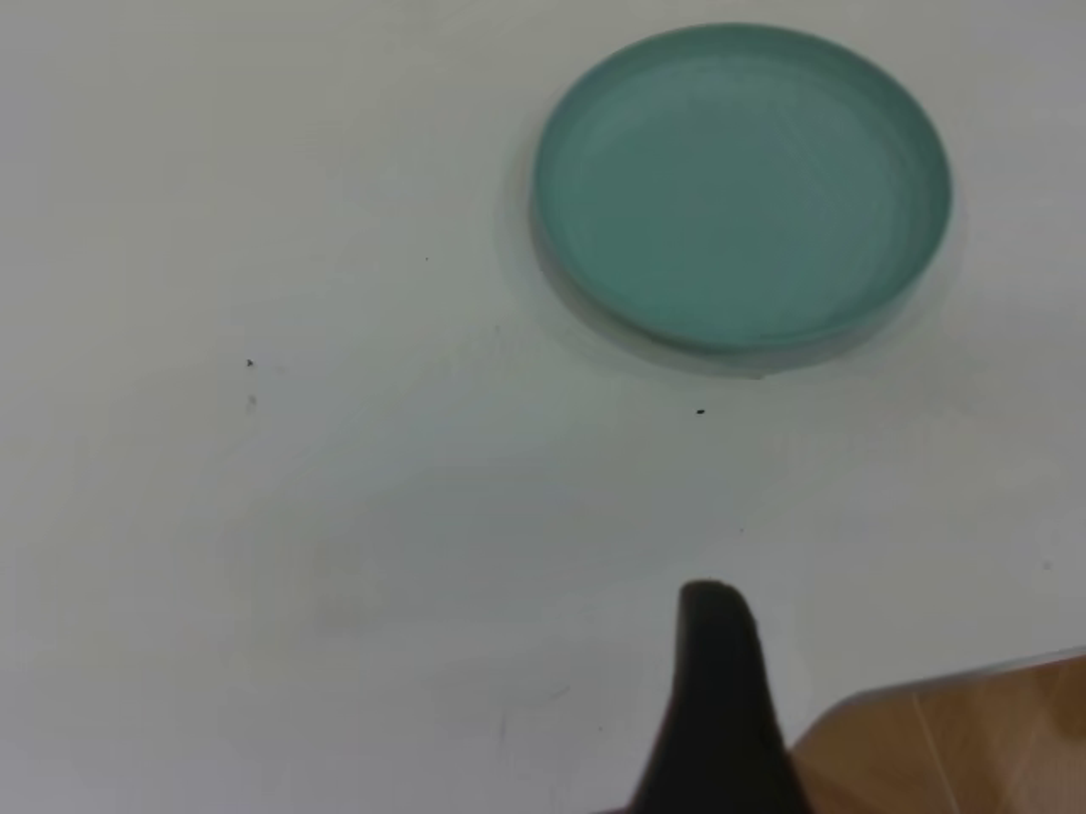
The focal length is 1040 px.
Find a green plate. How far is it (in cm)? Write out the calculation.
Pixel: (740, 194)
Edges: (535, 187), (951, 187)
Apparent size = 951 − 535 = 416 px
Real size ≈ 20.3 cm
Distance from the camera = focal length × real size / apparent size = 1040 × 20.3 / 416 = 50.8 cm
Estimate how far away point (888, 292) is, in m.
0.490
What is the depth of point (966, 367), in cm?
47.9
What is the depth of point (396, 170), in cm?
54.7
